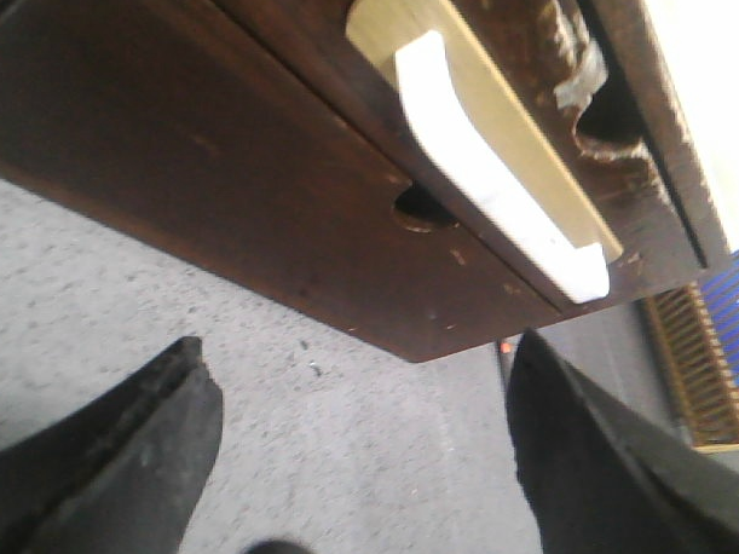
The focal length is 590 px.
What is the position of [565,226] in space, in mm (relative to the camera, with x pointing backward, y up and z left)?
(-243, 21, -80)

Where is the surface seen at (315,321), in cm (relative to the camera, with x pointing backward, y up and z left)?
(-34.0, -2.5, 3.1)

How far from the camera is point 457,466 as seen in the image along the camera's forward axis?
425 millimetres

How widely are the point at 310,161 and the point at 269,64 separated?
45 millimetres

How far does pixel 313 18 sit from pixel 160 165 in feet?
0.271

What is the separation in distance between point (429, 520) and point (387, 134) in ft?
0.870

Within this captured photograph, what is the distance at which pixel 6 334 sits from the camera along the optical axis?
0.655 feet

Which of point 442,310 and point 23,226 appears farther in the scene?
point 442,310

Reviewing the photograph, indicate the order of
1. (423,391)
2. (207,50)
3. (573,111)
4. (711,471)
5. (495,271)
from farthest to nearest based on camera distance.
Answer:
(423,391), (495,271), (573,111), (207,50), (711,471)

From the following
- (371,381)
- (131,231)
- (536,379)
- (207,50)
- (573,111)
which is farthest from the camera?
(371,381)

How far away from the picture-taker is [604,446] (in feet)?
0.264

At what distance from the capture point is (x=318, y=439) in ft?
1.023

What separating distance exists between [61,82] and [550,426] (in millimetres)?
165

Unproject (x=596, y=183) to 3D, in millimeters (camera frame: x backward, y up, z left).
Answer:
(-237, 38, -91)

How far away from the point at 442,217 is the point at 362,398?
0.479 ft

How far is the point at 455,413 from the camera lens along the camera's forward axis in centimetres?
44.8

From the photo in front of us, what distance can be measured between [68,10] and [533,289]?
0.244 m

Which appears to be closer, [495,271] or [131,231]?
[131,231]

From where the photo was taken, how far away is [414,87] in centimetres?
16.3

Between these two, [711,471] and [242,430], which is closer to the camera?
[711,471]

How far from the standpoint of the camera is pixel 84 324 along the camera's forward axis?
0.733 feet

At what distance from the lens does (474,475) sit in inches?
17.43

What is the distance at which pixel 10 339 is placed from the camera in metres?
0.200
